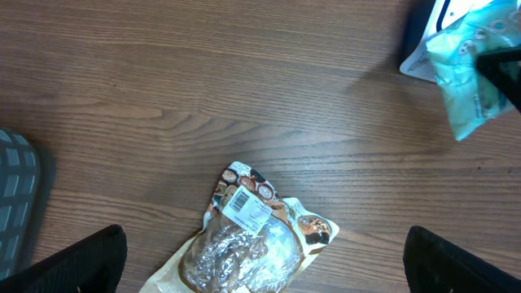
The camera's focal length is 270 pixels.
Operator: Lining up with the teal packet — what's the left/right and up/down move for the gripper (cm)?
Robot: right by 19.5cm, then up by 6.2cm
